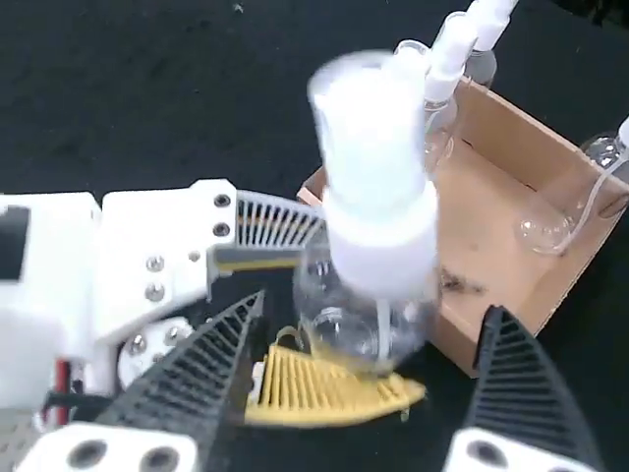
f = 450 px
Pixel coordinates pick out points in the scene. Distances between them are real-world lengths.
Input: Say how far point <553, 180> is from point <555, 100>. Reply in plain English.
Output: About 93 mm apart.
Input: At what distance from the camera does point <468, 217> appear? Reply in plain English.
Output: The depth is 312 mm.
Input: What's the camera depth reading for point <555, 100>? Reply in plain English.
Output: It's 354 mm away.
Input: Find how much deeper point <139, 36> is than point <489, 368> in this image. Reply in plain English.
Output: That's about 295 mm.
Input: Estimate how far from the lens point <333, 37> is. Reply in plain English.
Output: Looks like 380 mm.
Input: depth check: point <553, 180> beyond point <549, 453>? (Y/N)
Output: Y
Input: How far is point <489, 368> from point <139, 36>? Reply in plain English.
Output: My estimate is 396 mm.
